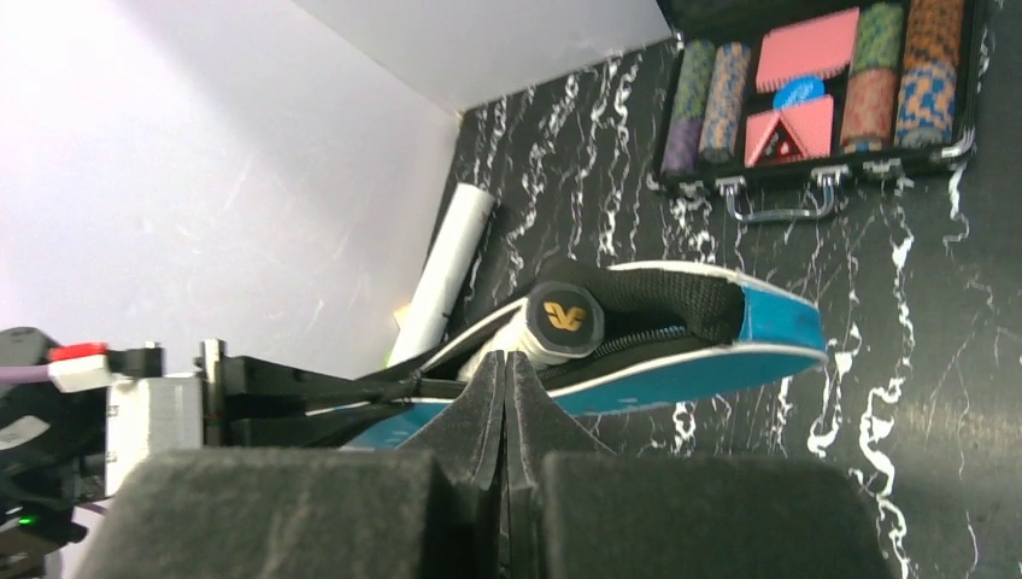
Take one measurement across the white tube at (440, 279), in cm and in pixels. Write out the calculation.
Actual span ≈ 6.5 cm
Endpoints: (423, 273), (461, 287)
Apparent span = √((461 - 423)² + (287 - 273)²) = 40 px
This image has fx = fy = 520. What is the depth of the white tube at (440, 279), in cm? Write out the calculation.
Distance from the camera = focal length · actual span / apparent span = 520 · 6.5 / 40 = 84.5 cm
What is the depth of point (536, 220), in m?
0.80
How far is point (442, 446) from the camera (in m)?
0.08
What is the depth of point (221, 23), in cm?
76.1
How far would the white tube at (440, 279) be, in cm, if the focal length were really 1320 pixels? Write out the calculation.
Distance from the camera = focal length · actual span / apparent span = 1320 · 6.5 / 40 = 214.5 cm
